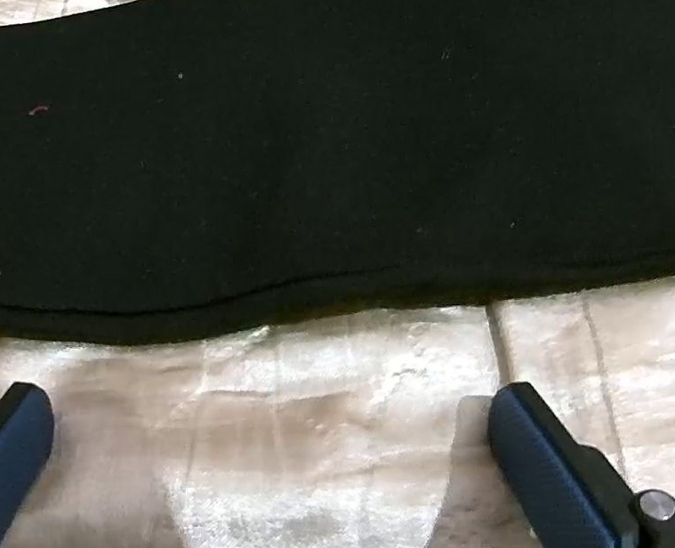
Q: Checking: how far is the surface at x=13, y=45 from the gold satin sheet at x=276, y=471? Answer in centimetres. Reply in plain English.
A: The 3D distance between the surface at x=13, y=45 and the gold satin sheet at x=276, y=471 comes to 20.0 centimetres.
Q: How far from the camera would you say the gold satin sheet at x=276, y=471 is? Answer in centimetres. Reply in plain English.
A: The gold satin sheet at x=276, y=471 has a depth from the camera of 10.7 centimetres.
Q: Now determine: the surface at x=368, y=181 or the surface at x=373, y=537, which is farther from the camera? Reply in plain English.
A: Of the surface at x=368, y=181 and the surface at x=373, y=537, the one farther from the camera is the surface at x=368, y=181.
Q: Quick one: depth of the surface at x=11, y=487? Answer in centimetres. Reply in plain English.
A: The camera sees the surface at x=11, y=487 at a depth of 8.2 centimetres.
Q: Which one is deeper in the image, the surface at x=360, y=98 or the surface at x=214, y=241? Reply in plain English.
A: Measured from the camera, the farther of the surface at x=214, y=241 and the surface at x=360, y=98 is the surface at x=360, y=98.
